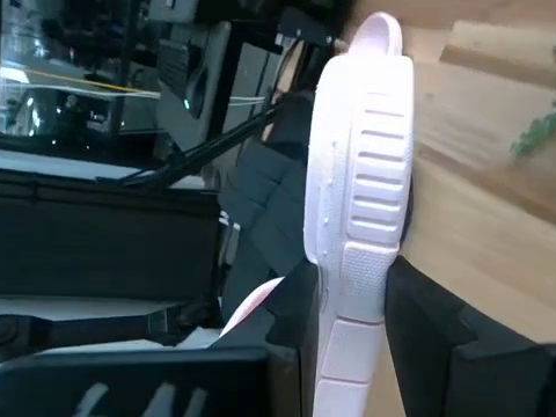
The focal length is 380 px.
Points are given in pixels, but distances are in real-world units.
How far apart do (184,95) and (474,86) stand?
0.86 metres

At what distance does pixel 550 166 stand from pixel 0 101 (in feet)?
13.02

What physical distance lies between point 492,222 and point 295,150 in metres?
0.20

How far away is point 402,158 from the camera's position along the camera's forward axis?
0.09m

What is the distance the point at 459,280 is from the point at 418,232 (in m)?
0.07

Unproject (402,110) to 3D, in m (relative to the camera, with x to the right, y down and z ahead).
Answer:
(0.030, -0.024, 0.089)

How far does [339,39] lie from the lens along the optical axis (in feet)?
1.96

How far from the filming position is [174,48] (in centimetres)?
121.3

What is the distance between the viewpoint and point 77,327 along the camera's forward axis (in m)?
0.64

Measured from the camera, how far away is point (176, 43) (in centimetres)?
118.4

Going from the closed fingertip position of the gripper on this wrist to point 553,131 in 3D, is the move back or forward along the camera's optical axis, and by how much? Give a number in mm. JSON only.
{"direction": "forward", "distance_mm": 187}

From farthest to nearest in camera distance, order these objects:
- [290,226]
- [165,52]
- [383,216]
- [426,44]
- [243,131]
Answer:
[165,52]
[243,131]
[426,44]
[290,226]
[383,216]

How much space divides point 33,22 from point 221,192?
142.80 inches

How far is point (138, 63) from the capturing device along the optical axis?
135.26 inches

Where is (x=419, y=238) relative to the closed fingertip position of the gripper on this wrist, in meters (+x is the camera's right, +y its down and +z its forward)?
(0.139, 0.015, 0.305)

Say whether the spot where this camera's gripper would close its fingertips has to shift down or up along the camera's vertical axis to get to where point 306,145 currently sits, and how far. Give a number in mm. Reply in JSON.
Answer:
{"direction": "up", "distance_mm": 73}

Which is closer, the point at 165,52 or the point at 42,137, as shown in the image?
the point at 165,52

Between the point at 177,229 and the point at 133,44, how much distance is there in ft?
10.68

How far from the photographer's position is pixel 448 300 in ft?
0.24

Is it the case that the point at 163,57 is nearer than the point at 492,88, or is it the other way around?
the point at 492,88

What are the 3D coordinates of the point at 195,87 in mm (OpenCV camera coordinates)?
(-211, -313, 997)

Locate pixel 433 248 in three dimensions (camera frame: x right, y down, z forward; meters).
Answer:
(0.170, 0.043, 0.394)

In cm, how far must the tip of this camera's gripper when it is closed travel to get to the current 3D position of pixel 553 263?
27.0

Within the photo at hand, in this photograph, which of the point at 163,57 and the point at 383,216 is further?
the point at 163,57

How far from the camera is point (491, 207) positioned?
0.34 metres

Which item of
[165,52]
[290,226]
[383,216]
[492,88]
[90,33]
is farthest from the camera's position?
[90,33]

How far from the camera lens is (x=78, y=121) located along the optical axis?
347.5 centimetres
